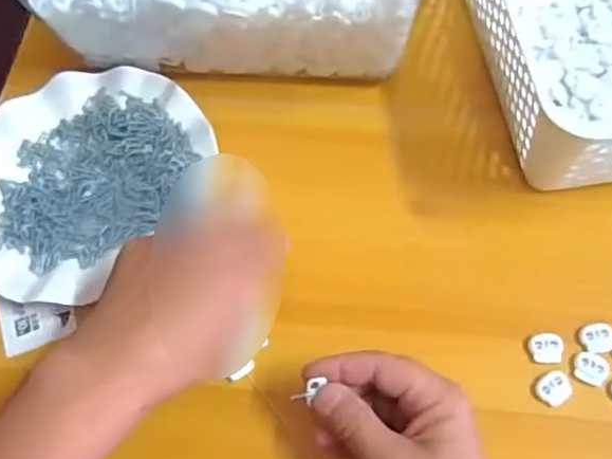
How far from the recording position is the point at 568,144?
1.321 ft

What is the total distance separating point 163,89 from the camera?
505 millimetres

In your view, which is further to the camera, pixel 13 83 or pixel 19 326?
pixel 13 83

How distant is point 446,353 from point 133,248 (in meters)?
0.231

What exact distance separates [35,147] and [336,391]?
1.001 ft

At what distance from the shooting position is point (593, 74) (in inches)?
17.91

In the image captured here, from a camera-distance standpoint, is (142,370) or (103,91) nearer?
(142,370)

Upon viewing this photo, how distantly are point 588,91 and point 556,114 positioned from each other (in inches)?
1.05

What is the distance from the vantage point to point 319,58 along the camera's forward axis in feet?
1.571

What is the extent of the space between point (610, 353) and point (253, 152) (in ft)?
0.939

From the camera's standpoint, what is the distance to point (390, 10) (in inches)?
16.99

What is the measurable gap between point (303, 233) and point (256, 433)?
0.458ft

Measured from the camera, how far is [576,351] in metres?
0.426

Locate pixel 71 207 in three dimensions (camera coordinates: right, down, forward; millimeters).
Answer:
(-169, -16, 483)

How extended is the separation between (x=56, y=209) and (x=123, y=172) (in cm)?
5.3

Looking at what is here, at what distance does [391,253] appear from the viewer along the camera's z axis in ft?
1.541

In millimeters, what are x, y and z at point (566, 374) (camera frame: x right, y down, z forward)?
(169, 94, 411)

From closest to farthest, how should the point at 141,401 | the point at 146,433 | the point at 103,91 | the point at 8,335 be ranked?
the point at 141,401, the point at 146,433, the point at 8,335, the point at 103,91

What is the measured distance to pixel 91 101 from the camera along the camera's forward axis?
0.515 m

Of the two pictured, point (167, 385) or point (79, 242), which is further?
point (79, 242)

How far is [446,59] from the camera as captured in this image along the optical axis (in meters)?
0.521

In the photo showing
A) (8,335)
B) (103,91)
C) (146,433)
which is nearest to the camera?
(146,433)

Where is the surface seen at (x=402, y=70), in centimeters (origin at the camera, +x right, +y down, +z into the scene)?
(7.9, -13.0, 52.1)
